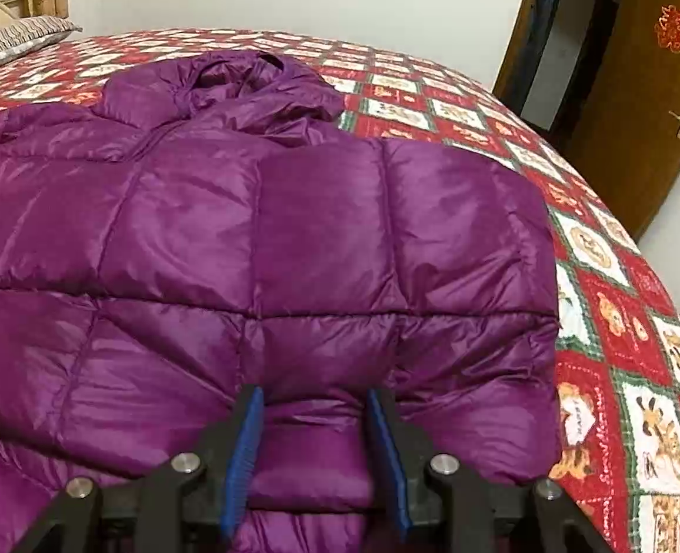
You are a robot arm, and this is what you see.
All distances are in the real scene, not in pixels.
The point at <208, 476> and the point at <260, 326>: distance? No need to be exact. 6 centimeters.
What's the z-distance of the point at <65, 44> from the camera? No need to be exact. 80 centimeters.
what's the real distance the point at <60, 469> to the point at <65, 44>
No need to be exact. 145 centimeters.
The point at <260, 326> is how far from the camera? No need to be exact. 12 centimeters.
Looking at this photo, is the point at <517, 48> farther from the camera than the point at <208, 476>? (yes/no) Yes.
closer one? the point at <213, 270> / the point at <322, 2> The point at <213, 270>.
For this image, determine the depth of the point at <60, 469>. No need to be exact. 7 centimeters.
